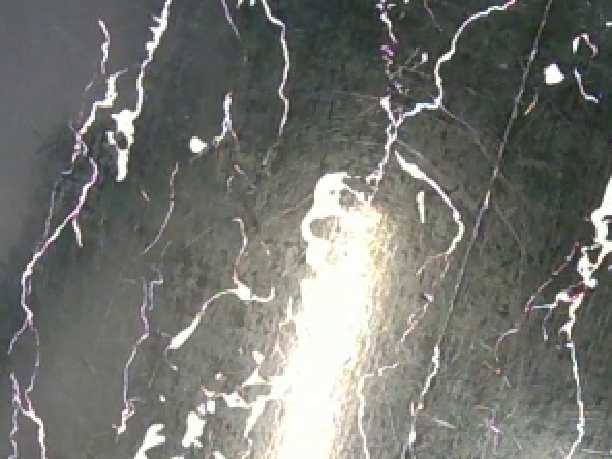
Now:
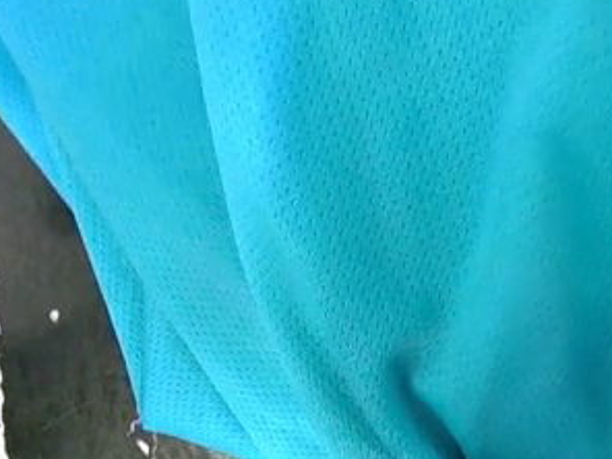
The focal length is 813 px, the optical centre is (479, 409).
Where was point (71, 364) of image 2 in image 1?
out of view
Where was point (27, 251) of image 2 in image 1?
out of view
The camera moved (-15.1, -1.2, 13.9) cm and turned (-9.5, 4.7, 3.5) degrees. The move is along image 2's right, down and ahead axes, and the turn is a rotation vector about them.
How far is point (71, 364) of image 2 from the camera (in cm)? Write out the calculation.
Match in image 1: out of view, so can't triangulate
Estimated depth: about 19.0 cm
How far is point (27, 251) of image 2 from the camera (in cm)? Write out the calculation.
Match in image 1: out of view, so can't triangulate
Estimated depth: about 18.1 cm
